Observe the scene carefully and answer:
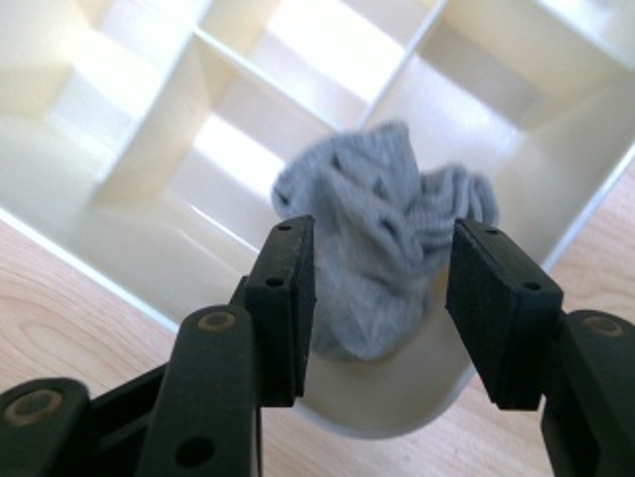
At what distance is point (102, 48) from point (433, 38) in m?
0.13

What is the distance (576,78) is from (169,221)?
0.514ft

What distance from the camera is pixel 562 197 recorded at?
0.11 meters

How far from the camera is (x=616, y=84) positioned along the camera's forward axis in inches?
4.90

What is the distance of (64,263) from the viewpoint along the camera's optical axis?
0.20 meters

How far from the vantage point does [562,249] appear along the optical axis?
0.10m

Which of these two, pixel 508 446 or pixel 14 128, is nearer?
pixel 14 128

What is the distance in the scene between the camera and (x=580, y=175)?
0.11 metres

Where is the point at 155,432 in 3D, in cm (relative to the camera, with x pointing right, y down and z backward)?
(-1.8, 2.2, -5.0)

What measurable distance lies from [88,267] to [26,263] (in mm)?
111

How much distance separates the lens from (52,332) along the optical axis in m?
0.20

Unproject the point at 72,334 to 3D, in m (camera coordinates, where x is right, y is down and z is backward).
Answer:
(-0.109, 0.043, -0.199)

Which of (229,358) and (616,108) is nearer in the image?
(229,358)

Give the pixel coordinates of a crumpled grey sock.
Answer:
[364, 187]

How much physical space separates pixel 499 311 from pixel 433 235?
48 mm

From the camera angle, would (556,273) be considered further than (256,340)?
Yes

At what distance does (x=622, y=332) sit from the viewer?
0.06 meters

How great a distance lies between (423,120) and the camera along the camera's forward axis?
0.565 ft
